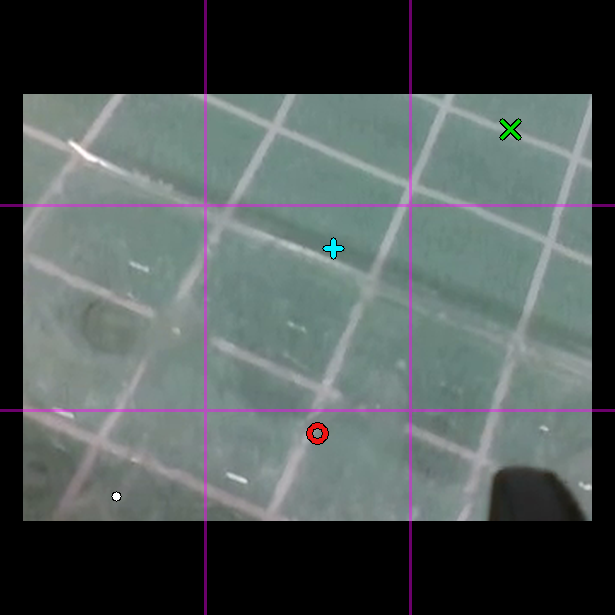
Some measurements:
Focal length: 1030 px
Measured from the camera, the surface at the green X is 37.2 centimetres away.
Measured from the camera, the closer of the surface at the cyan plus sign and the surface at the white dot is the surface at the white dot.
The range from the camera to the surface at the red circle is 29.8 centimetres.
